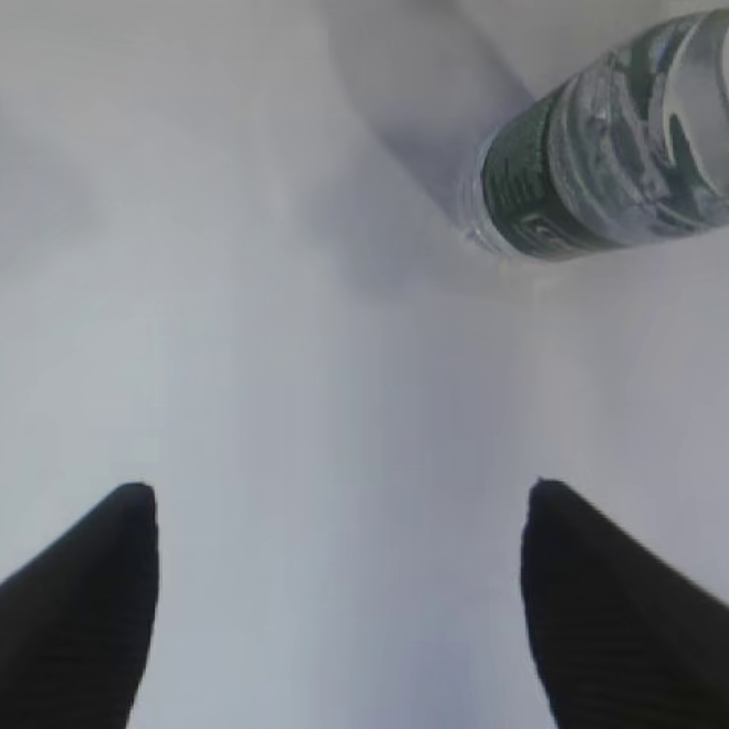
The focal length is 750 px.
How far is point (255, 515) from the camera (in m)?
0.29
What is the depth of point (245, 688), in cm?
28.7
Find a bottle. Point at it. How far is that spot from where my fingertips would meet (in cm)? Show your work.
Where the fingertips would meet: pixel (342, 536), depth: about 12.0 cm
Bottle: pixel (684, 129), depth: about 17.9 cm
Forward = object depth - fingertip depth = 17.9 - 12.0 = 5.9 cm
Right of the fingertips: about 8.2 cm
Down from the fingertips: about -8.2 cm
Straight-line distance = sqrt(forward^2 + right^2 + down^2) = sqrt(5.9^2 + 8.2^2 + (-8.2)^2) = 13.0 cm
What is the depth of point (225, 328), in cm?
28.4
